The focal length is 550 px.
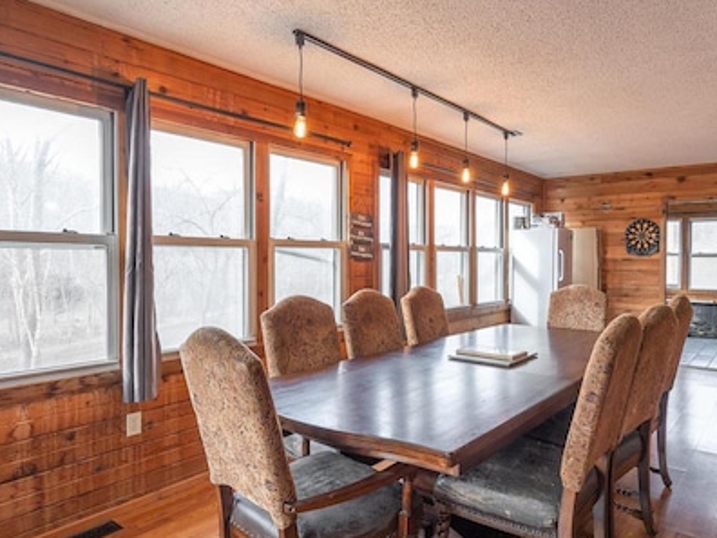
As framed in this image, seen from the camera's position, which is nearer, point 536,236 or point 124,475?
point 124,475

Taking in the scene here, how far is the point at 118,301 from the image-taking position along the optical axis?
292 centimetres

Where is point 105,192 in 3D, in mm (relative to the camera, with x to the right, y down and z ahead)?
(-1244, -375, 2947)

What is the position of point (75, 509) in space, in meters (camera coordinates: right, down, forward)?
(-1.34, 1.15, 2.77)

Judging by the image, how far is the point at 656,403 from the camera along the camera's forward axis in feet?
7.60

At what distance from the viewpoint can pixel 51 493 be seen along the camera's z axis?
2.69m

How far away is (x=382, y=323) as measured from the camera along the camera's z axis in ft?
10.8

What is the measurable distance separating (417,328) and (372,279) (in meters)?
0.96

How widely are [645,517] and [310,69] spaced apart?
3004 millimetres

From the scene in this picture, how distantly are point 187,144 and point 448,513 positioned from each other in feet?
8.17

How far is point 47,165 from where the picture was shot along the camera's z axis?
2.79 meters

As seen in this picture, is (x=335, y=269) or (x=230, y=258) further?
(x=335, y=269)

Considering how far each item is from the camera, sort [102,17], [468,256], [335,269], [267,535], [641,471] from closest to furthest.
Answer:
[267,535] → [641,471] → [102,17] → [335,269] → [468,256]

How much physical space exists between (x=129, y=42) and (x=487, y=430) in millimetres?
2618

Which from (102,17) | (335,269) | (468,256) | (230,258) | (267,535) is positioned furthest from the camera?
(468,256)

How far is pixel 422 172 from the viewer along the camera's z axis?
5.08 meters

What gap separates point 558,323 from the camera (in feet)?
13.3

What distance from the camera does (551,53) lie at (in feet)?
9.66

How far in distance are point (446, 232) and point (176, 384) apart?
3185 mm

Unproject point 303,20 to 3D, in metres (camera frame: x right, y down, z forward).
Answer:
(-0.25, -1.17, 2.71)

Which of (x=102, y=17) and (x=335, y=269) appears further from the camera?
(x=335, y=269)

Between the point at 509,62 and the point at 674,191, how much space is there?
163 inches

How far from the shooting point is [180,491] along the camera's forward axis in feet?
10.4
